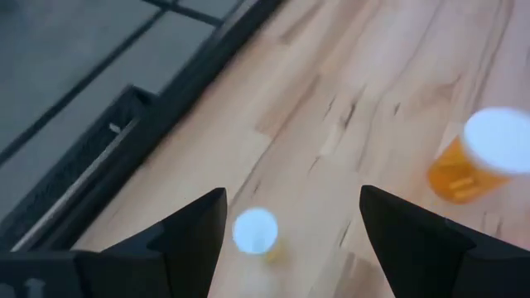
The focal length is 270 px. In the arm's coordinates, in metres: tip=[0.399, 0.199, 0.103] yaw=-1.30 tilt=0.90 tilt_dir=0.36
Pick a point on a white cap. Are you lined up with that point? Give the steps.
White cap: pixel (254, 228)
Going straight down, the gripper lands at: (297, 251)
Error right in the image: about -0.023 m
Error up in the image: about 0.001 m
Image right, in the arm's axes = (cos(yaw), sin(yaw)) = (cos(-1.30), sin(-1.30)) = (0.267, -0.964)
Image up, in the arm's axes = (-sin(yaw), cos(yaw)) = (0.964, 0.267)
Move = error right * image right + error up * image up = -0.023 * (0.267, -0.964) + 0.001 * (0.964, 0.267) = (-0.005, 0.022) m
New position = tip + move = (0.399, 0.199) + (-0.005, 0.022) = (0.394, 0.221) m
Distance to move = sqrt((-0.005)^2 + 0.022^2) = 0.023 m
Lined up (within 0.02 m)? 0.023 >= 0.02, so no
